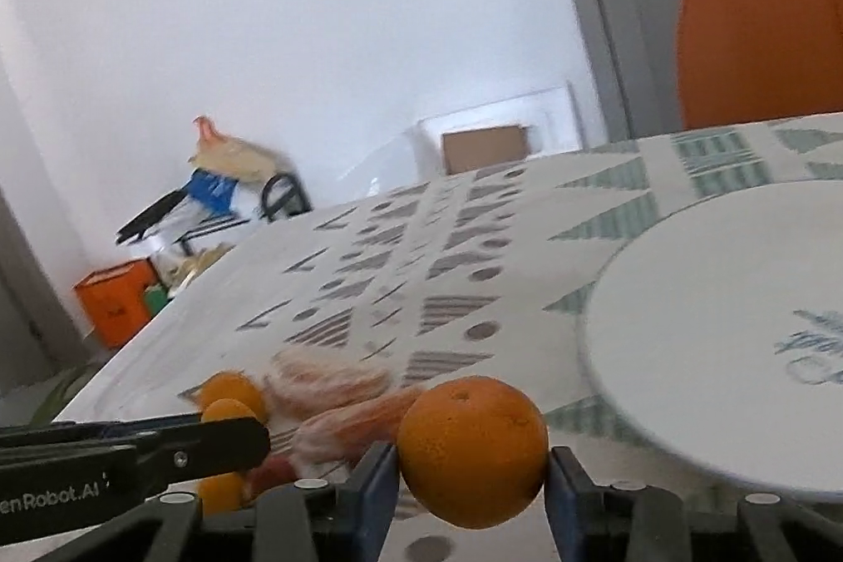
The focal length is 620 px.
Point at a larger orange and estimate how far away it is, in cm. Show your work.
Location: (473, 441)
Edge pixels: (401, 464), (548, 441)
Apparent span = √((548 − 401)² + (464 − 441)²) = 149 px
True span ≈ 3.2 cm
Depth = focal length × true span ÷ apparent span = 620 × 3.2 ÷ 149 = 13.3 cm
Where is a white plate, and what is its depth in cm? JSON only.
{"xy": [810, 339], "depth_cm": 23.8}
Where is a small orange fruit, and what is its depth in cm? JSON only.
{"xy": [229, 384], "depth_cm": 30.3}
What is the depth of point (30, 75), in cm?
192.0
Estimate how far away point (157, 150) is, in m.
2.00
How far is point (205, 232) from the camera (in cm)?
192.0
